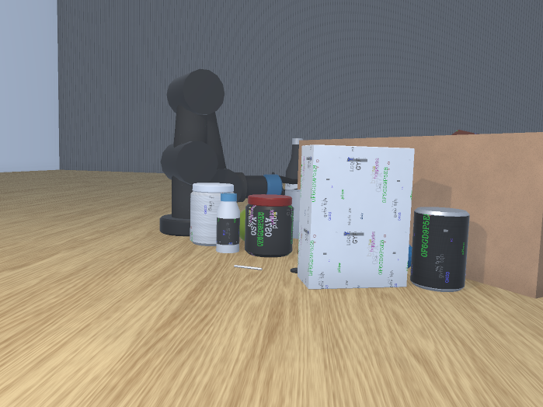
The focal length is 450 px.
Between the can at [440, 248] and the jar at [269, 225], the greater distance from the camera belongs to the jar.
Measured point to point, the jar at [269, 225] and the can at [440, 248] are 11.5 inches apart.
Of the two, the point at [183, 231] and the box at [354, 216], the farther is the point at [183, 231].
In this image, the depth of the point at [306, 151] is roughly 24.4 inches.
The direct distance between the box at [354, 216] and the point at [467, 266] works out to 8.6 inches.
